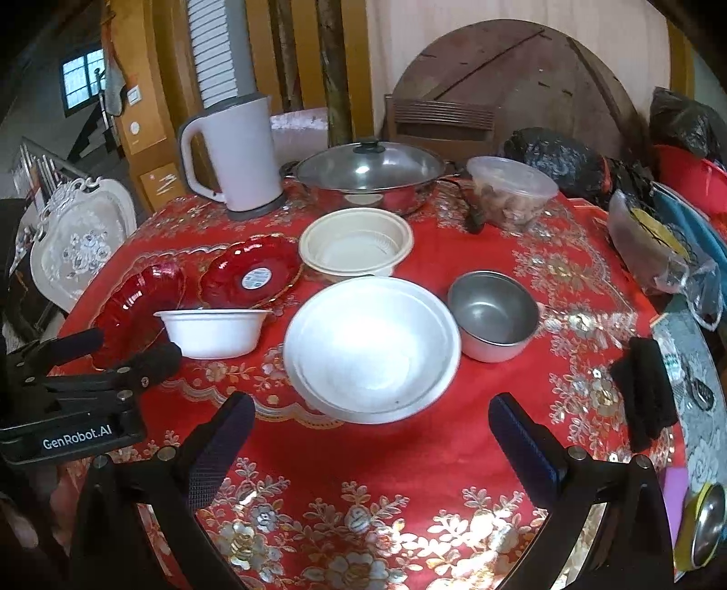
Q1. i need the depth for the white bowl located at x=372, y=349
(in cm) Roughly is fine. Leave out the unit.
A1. 29

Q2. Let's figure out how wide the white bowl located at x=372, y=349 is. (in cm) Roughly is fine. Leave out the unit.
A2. 15

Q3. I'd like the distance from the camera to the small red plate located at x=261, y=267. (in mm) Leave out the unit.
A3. 397

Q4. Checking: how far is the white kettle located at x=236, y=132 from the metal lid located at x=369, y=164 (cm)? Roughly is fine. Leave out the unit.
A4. 28

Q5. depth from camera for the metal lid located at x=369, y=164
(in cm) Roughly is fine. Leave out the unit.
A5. 52

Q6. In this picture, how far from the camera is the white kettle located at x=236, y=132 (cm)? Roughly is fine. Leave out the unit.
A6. 38

